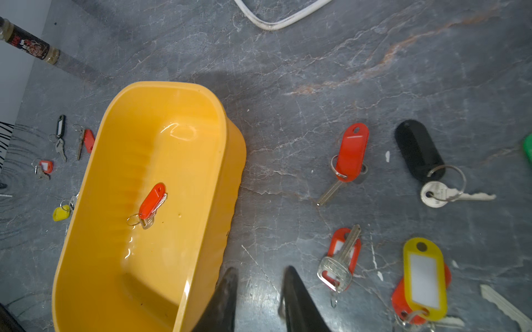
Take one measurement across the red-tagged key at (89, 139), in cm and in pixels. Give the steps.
Real size ≈ 4.2 cm
Endpoints: (89, 129), (89, 153)
Size in pixels = 153 - 129 = 24 px
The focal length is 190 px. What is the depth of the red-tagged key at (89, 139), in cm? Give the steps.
Distance = focal length · real size / size in pixels = 190 · 4.2 / 24 = 33.2 cm
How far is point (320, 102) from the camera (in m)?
0.186
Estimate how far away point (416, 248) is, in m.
0.138
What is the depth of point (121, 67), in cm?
32.4
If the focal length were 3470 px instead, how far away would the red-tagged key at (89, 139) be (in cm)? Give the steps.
Distance = focal length · real size / size in pixels = 3470 · 4.2 / 24 = 607.2 cm
